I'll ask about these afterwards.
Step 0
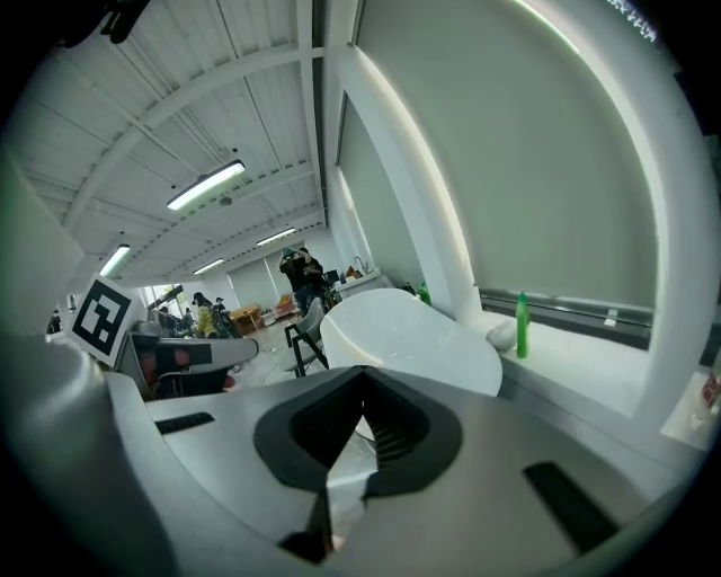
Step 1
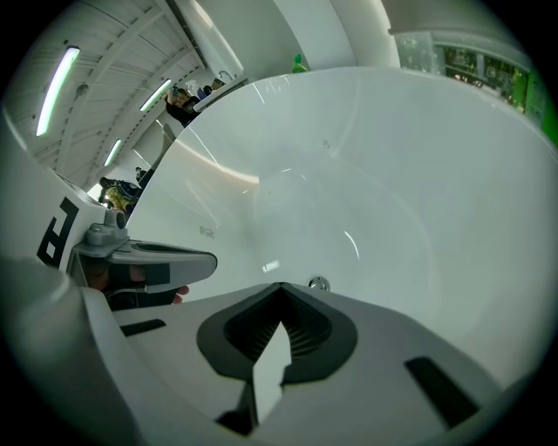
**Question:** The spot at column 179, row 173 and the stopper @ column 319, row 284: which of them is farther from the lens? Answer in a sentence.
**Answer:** Comparing the spot at column 179, row 173 with the stopper @ column 319, row 284, the object at greater depth is the spot at column 179, row 173.

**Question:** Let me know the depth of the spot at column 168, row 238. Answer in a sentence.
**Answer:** Seen from the camera, the spot at column 168, row 238 lies at a depth of 31 centimeters.

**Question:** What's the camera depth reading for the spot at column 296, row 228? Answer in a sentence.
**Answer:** From where the picture was taken, the spot at column 296, row 228 is about 49 centimeters away.

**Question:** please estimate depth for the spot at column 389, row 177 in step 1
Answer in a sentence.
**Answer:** The spot at column 389, row 177 in step 1 is at a depth of 19 centimeters.

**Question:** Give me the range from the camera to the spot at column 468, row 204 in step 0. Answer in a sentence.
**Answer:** Along the camera's viewing axis, the spot at column 468, row 204 in step 0 is 64 centimeters out.

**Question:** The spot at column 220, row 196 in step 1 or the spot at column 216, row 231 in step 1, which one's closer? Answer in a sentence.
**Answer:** Weighing the spot at column 216, row 231 in step 1 against the spot at column 220, row 196 in step 1 for camera distance, the nearer is the spot at column 216, row 231 in step 1.

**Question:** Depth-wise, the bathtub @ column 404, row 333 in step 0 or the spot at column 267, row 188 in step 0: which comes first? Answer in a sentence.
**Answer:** Of the two, the bathtub @ column 404, row 333 in step 0 and the spot at column 267, row 188 in step 0, the one nearest the camera is the bathtub @ column 404, row 333 in step 0.

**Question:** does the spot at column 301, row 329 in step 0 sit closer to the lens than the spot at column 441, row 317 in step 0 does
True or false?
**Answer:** False

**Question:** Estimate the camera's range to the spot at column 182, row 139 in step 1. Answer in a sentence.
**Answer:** The depth at the spot at column 182, row 139 in step 1 is 58 centimeters.

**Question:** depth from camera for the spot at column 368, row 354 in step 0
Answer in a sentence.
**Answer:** The distance from the camera to the spot at column 368, row 354 in step 0 is 128 centimeters.

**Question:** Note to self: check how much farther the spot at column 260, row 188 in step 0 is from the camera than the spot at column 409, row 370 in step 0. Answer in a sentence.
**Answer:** Subtracting the depth of the spot at column 409, row 370 in step 0 from that of the spot at column 260, row 188 in step 0 gives 121 centimeters.

